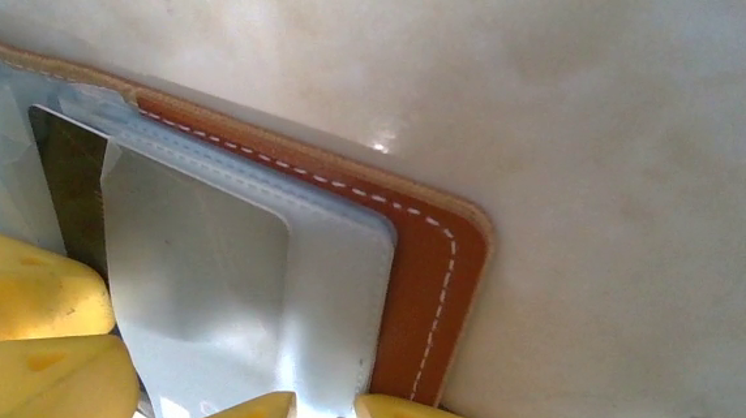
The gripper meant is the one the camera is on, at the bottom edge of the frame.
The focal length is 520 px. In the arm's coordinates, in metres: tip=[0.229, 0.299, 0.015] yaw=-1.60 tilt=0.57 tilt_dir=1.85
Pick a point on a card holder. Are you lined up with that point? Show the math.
Card holder: pixel (427, 294)
Spot straight below the gripper: (332, 414)
Error right in the picture ~ 0.013 m
Error up in the picture ~ 0.032 m
Picture right, in the arm's axes = (cos(yaw), sin(yaw)) = (cos(-1.60), sin(-1.60)) = (-0.029, -1.000)
Picture up, in the arm's axes = (-sin(yaw), cos(yaw)) = (1.000, -0.029)
Move = error right * picture right + error up * picture up = 0.013 * (-0.029, -1.000) + 0.032 * (1.000, -0.029) = (0.032, -0.014) m
Target = tip + move = (0.229, 0.299) + (0.032, -0.014) = (0.261, 0.285) m
Distance to move = sqrt(0.032**2 + (-0.014)**2) = 0.035 m
Lined up (within 0.02 m)? 0.035 >= 0.02, so no
